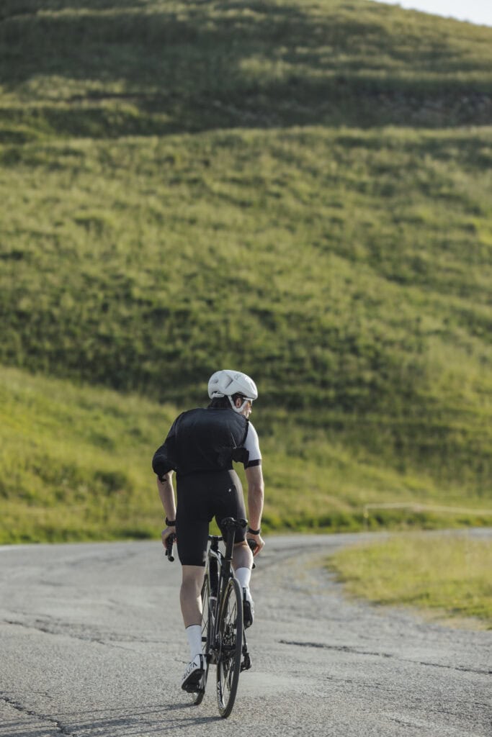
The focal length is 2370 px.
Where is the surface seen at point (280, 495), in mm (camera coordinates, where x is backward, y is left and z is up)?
(-67937, -993, -3652)

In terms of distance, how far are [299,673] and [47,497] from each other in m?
42.5

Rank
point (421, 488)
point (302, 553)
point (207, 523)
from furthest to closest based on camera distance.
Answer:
point (421, 488), point (302, 553), point (207, 523)

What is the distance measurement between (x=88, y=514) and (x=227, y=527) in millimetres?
44455

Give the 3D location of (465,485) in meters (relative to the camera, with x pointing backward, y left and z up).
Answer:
(-76.81, -7.14, -3.80)

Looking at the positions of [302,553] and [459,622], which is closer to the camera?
[459,622]

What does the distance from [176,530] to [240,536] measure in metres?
0.48

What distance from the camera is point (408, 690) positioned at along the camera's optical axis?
16141 mm

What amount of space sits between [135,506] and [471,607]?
34432mm

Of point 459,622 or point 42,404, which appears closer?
point 459,622

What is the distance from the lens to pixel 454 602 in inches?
1116

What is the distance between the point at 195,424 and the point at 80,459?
50539mm

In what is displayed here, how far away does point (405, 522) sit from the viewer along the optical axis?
63719mm

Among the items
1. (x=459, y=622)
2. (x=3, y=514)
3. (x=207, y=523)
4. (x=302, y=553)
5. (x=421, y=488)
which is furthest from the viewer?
(x=421, y=488)

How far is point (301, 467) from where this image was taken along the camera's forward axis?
76000mm

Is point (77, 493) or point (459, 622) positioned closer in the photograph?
point (459, 622)

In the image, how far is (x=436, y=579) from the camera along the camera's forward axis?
33.2m

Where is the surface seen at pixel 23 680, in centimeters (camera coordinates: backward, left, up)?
(-1669, 157, -220)

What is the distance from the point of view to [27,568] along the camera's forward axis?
122 ft

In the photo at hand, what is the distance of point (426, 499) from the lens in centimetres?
7219

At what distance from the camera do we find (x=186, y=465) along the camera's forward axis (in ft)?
49.8

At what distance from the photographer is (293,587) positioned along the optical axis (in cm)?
3381

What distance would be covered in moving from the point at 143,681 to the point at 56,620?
311 inches
